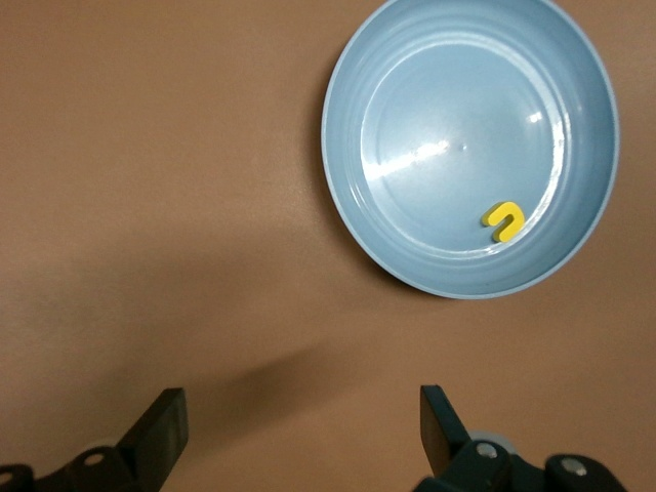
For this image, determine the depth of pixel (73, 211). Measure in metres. It's 0.231 metres away.
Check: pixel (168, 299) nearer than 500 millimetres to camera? yes
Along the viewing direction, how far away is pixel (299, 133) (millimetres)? Maybe 250 millimetres.
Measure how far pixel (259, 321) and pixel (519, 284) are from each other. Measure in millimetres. Somewhere around 168 millimetres.
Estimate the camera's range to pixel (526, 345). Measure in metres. Approximately 0.283 metres.
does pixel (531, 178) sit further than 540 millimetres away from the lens no
